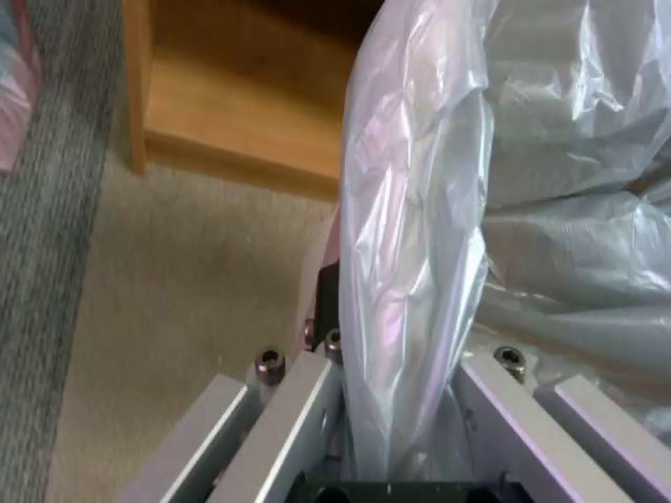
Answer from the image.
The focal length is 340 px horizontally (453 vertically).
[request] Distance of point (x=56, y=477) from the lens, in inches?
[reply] Approximately 12.0 inches
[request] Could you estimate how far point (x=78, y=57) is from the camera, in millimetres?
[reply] Approximately 423 millimetres
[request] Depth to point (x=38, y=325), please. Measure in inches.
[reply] Approximately 13.0 inches
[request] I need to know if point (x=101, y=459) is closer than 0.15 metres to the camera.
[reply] No
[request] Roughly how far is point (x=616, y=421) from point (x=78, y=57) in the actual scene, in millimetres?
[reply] Approximately 559 millimetres
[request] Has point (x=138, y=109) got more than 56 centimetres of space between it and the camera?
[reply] No
